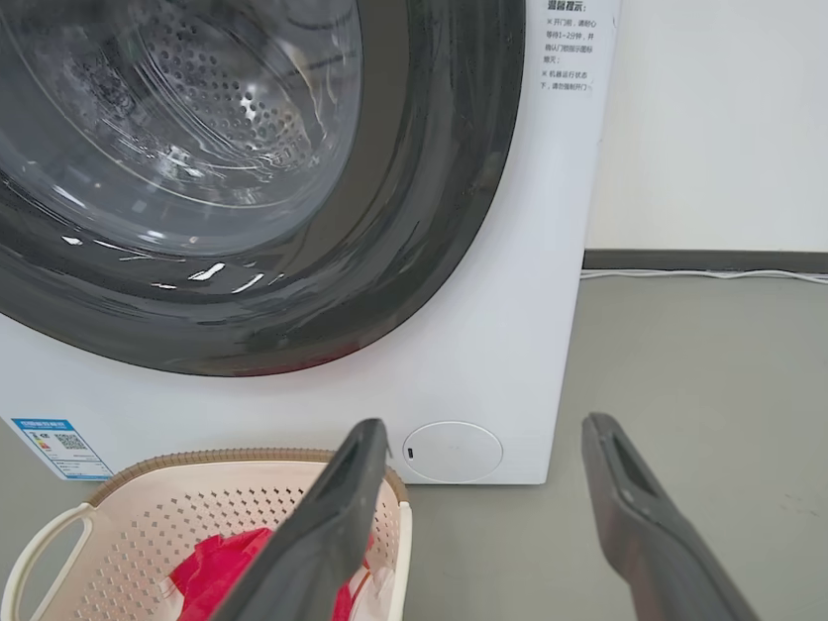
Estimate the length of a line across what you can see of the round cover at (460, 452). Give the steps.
Actual span ≈ 10.1 cm
Edges: (404, 452), (502, 452)
Apparent span = 502 - 404 = 98 px
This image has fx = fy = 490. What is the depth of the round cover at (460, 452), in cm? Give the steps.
Distance from the camera = focal length · actual span / apparent span = 490 · 10.1 / 98 = 50.5 cm
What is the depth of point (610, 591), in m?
0.459
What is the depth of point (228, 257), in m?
0.379
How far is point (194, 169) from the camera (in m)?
0.369
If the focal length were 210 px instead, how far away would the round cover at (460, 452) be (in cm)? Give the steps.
Distance from the camera = focal length · actual span / apparent span = 210 · 10.1 / 98 = 21.6 cm
